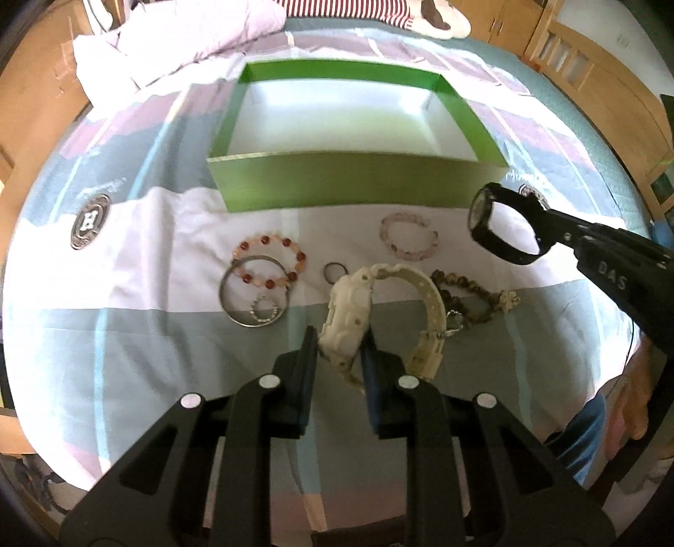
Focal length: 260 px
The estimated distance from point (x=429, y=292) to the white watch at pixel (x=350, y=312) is 4.8 centimeters.
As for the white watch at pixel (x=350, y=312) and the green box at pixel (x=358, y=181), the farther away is the green box.
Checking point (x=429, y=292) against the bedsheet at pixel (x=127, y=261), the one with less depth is point (x=429, y=292).
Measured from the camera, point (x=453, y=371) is 19.1 centimeters away.
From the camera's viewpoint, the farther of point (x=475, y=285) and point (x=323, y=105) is point (x=323, y=105).
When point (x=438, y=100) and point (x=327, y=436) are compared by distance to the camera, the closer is point (x=327, y=436).
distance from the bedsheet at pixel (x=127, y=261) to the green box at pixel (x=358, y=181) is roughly 24.1 centimeters
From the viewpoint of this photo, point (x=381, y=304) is 21.0 centimeters away.
